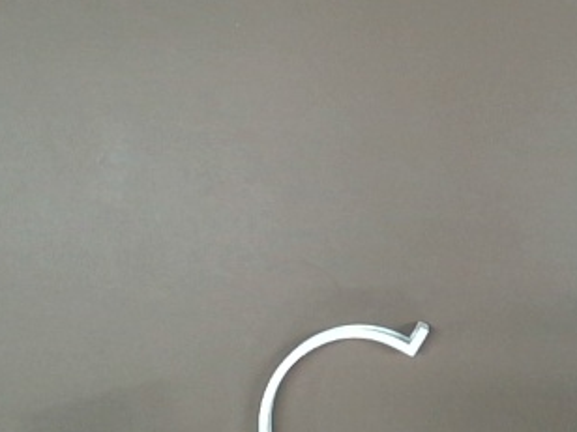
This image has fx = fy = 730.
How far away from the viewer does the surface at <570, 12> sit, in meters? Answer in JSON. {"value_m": 0.608}
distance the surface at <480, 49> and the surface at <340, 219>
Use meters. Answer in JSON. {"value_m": 0.192}
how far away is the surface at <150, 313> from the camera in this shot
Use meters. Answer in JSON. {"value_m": 0.636}
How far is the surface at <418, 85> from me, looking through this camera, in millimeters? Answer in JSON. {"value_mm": 620}
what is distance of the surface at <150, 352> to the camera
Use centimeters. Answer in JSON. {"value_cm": 63.4}
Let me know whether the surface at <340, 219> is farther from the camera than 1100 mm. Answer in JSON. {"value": false}
